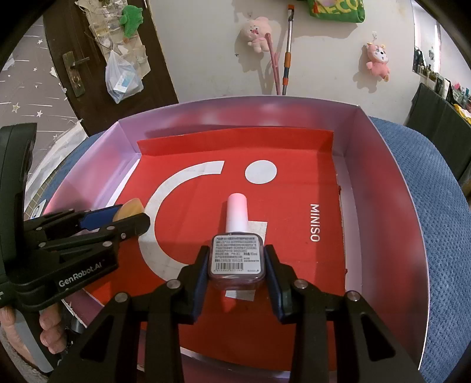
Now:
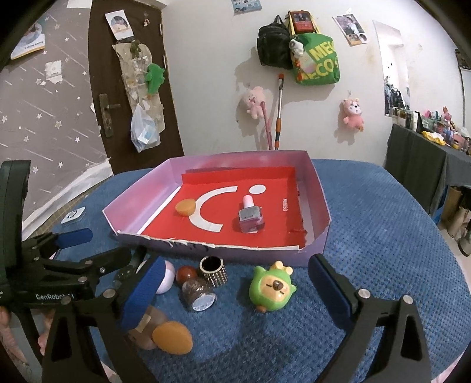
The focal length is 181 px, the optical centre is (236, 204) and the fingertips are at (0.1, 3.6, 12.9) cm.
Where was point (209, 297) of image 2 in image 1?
out of view
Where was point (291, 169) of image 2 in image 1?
[327, 135]
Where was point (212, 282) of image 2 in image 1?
out of view
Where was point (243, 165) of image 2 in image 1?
[238, 122]
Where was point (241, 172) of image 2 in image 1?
[233, 134]
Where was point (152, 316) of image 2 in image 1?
out of view
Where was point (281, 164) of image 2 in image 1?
[307, 124]
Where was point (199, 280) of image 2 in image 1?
out of view
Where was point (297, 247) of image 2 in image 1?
out of view
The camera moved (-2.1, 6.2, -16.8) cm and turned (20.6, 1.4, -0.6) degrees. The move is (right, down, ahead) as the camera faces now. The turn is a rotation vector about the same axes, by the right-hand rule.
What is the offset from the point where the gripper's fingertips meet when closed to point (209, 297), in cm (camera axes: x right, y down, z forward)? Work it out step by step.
In image 1: out of view, so can't triangulate
Depth ≈ 15.9 cm
Right of the camera ≈ -2.6 cm
Down from the camera ≈ 9.0 cm
Offset = (right, down, depth) - fingertips = (-2.6, 9.0, 15.9) - (0.1, 3.6, 12.9) = (-2.7, 5.4, 3.0) cm
Is that point where the fingertips would close? no
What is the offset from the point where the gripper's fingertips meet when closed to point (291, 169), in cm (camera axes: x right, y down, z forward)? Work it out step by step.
In image 1: (327, 135)
Lens distortion: too large to triangulate
Depth ≈ 34.8 cm
Right of the camera ≈ 11.2 cm
Down from the camera ≈ -7.2 cm
Offset = (right, down, depth) - fingertips = (11.2, -7.2, 34.8) - (0.1, 3.6, 12.9) = (11.1, -10.8, 21.9) cm
Is that point where the fingertips would close? no
